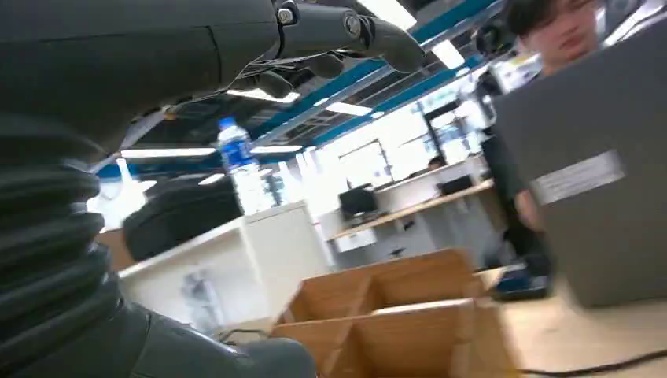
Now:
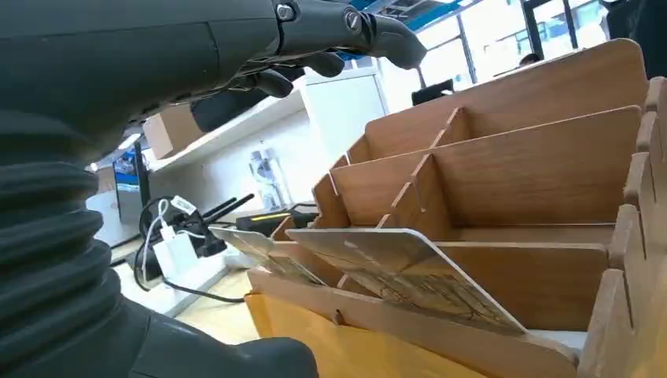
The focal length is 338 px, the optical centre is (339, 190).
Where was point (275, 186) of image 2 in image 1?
[209, 308]
